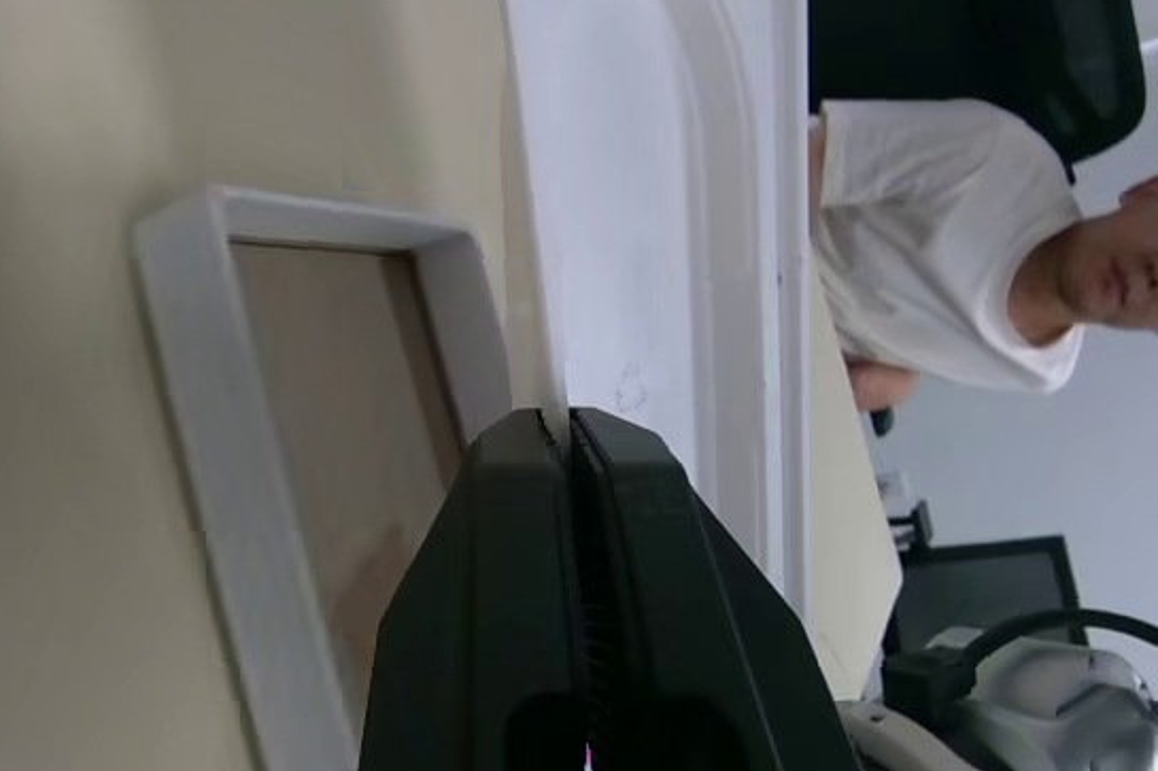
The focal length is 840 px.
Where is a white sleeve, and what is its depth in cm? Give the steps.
Location: (891, 149)
Opposite edges: (824, 155), (996, 152)
Size in pixels = √((996 − 824)² + (155 − 152)²) = 172 px
Physical size ≈ 19.7 cm
Depth = focal length × physical size ÷ size in pixels = 840 × 19.7 ÷ 172 = 96.2 cm
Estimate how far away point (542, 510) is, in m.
0.072
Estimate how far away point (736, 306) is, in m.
0.167
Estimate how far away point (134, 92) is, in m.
0.166
